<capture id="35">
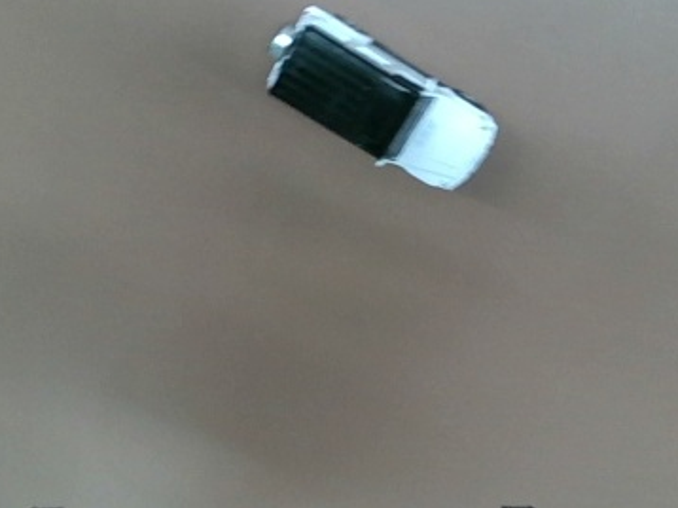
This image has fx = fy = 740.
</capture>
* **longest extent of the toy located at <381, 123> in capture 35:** 0.130 m
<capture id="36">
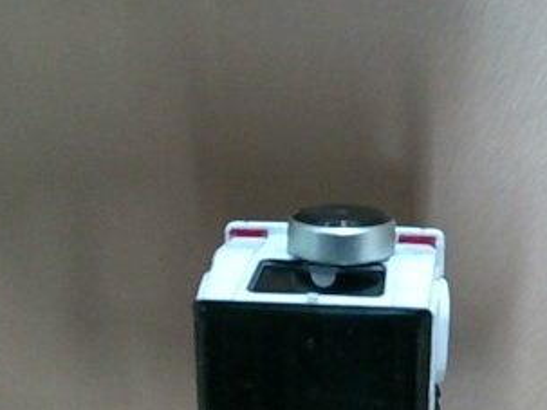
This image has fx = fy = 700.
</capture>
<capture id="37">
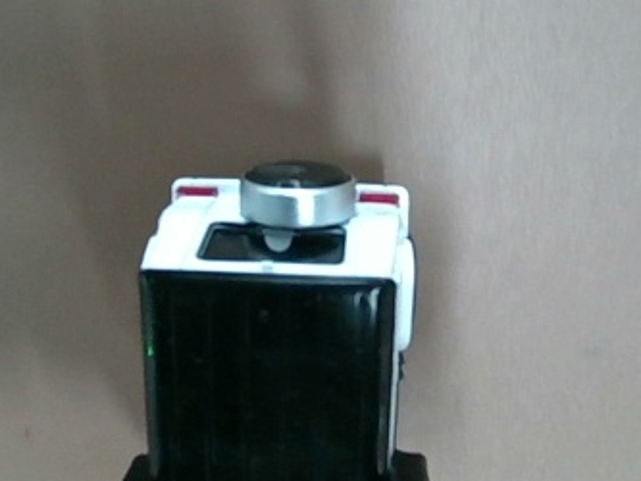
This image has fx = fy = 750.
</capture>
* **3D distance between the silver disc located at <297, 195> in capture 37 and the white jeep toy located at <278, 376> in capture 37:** 0.030 m
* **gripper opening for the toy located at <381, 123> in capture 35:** 0.051 m
